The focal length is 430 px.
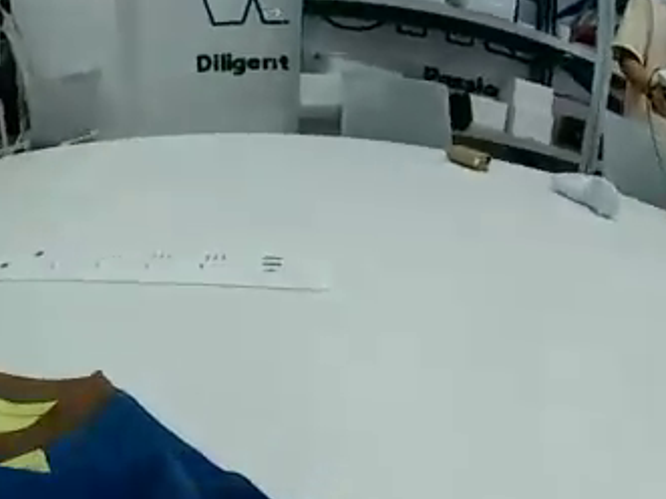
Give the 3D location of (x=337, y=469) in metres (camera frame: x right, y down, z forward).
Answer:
(0.004, 0.085, 0.150)

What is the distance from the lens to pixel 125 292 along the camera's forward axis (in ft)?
0.836

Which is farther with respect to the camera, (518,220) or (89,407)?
(518,220)

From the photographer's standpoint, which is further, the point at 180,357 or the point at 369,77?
the point at 369,77

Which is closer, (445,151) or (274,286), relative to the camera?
(274,286)

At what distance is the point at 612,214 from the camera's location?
610 millimetres

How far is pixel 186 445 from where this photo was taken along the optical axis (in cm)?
14.9

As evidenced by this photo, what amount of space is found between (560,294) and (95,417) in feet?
1.113

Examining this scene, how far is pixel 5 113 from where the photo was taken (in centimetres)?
181.9

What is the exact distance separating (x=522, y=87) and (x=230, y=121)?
1594mm

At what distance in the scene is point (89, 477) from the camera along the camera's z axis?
0.122 m

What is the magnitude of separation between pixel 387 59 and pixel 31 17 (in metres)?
2.008

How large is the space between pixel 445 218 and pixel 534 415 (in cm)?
28.1

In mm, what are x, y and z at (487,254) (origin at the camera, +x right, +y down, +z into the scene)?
(141, -1, 370)

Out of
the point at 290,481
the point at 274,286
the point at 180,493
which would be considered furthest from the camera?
the point at 274,286

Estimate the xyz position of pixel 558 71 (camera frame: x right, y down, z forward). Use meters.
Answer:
(1.446, -1.193, 2.267)

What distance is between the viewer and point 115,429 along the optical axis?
14.7 centimetres

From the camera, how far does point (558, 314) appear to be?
0.941 feet

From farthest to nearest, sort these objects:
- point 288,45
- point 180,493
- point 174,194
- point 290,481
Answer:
point 288,45 > point 174,194 > point 290,481 > point 180,493

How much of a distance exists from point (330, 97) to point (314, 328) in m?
1.640

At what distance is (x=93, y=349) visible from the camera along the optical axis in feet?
0.656

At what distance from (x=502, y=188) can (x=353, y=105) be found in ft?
3.630

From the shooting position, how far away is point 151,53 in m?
2.154
